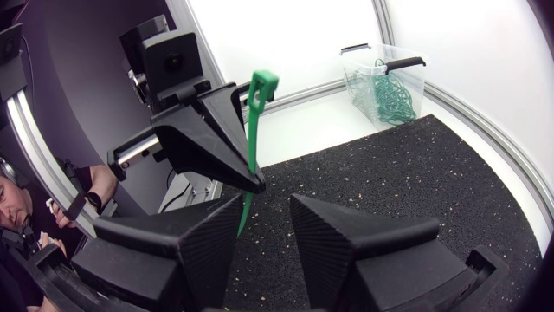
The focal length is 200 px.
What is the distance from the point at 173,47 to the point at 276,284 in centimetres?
31.0

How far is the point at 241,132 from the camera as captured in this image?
122mm

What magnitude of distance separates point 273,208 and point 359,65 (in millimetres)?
354

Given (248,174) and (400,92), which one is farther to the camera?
(400,92)

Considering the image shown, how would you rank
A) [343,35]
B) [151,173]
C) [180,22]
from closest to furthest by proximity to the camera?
[180,22]
[343,35]
[151,173]

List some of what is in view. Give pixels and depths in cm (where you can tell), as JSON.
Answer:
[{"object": "cable tie", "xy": [252, 130]}, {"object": "bin", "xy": [386, 82], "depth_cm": 36.9}]

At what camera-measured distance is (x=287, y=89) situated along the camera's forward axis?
2.540ft

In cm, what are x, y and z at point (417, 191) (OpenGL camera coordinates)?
(25.6, -7.8, -26.1)

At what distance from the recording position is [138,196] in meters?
1.24

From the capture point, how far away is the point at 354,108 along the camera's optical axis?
0.58m

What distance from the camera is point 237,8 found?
0.60 metres

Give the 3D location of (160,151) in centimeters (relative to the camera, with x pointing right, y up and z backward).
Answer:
(-8.8, -0.4, -14.3)

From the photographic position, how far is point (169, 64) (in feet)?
0.44

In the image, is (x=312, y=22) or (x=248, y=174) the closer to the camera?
(x=248, y=174)

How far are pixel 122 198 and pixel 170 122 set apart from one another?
153.6 centimetres

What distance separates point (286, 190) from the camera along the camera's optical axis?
392mm

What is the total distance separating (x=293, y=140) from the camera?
0.55 m

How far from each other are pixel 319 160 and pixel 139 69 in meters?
0.38
